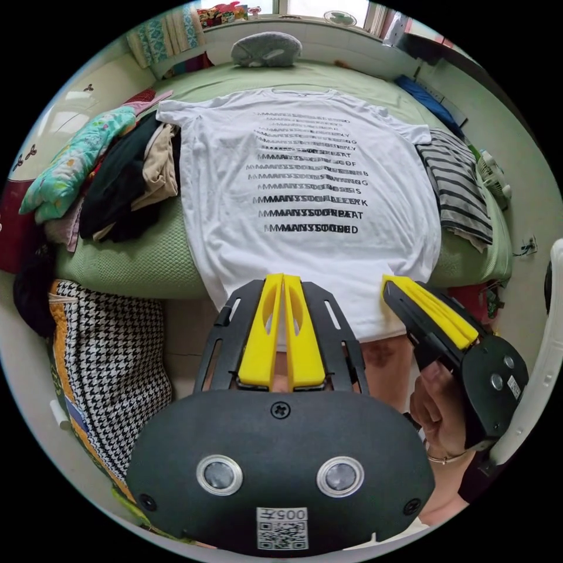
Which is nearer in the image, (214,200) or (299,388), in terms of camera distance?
(299,388)

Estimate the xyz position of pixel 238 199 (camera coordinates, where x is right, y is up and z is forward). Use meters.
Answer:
(-0.082, 0.161, 0.274)

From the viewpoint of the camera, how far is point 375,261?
281 millimetres

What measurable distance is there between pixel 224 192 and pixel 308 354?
317mm

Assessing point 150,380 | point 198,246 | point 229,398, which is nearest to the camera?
point 229,398

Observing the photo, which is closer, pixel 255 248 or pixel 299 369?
pixel 299 369

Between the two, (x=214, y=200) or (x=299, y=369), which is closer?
(x=299, y=369)

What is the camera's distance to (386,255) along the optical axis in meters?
0.280

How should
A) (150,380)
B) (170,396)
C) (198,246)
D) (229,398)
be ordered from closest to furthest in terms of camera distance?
(229,398), (198,246), (150,380), (170,396)

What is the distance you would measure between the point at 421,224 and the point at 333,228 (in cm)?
22.0

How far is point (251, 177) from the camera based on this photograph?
276 millimetres

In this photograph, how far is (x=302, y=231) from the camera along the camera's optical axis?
27.1 cm

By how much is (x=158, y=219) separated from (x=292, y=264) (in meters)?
0.300

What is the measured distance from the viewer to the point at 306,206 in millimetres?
272

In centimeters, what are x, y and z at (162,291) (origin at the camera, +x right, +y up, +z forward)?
(-27.1, -1.3, 30.8)

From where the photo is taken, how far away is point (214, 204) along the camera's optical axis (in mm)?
270

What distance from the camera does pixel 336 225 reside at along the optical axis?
10.67 inches

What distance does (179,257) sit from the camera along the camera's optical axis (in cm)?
27.5

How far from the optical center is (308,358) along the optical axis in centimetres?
7.0

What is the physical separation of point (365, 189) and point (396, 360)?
0.314 m

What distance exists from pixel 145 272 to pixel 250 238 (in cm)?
24.2

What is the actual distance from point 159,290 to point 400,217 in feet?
1.772

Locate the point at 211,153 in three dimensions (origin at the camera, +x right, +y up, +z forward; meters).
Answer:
(-0.151, 0.277, 0.258)
